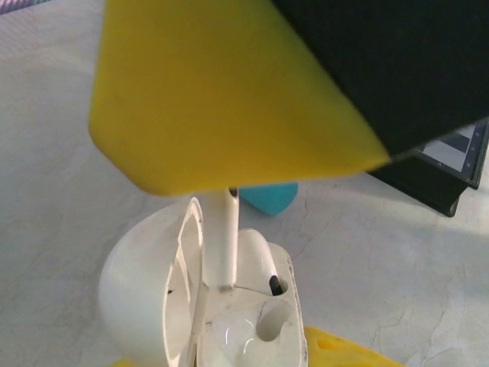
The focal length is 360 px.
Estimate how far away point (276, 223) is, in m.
0.312
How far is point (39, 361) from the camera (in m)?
0.202
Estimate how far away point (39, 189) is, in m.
0.284
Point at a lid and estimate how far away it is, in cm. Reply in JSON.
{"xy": [150, 280], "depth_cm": 5.8}
